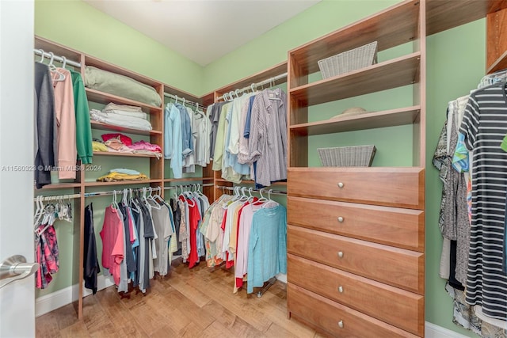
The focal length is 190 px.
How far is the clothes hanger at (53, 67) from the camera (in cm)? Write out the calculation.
Endpoints: (49, 52), (64, 80)
Real span ≈ 24.1 cm
Span in the image = sqrt((64 - 49)^2 + (80 - 52)^2) = 32 px
Distance from the camera = focal length * real span / span in the image = 190 * 24.1 / 32 = 143.1 cm
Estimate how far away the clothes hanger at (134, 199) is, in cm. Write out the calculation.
Endpoints: (133, 189), (136, 212)
Real span ≈ 23.9 cm
Span in the image = sqrt((136 - 133)^2 + (212 - 189)^2) = 23 px
Distance from the camera = focal length * real span / span in the image = 190 * 23.9 / 23 = 197.4 cm
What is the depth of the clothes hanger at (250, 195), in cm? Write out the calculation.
Endpoints: (251, 187), (251, 203)
Real span ≈ 16.8 cm
Span in the image = 203 - 187 = 16 px
Distance from the camera = focal length * real span / span in the image = 190 * 16.8 / 16 = 199.5 cm
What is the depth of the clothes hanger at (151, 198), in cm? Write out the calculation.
Endpoints: (148, 187), (159, 209)
Real span ≈ 26.3 cm
Span in the image = sqrt((159 - 148)^2 + (209 - 187)^2) = 25 px
Distance from the camera = focal length * real span / span in the image = 190 * 26.3 / 25 = 199.9 cm
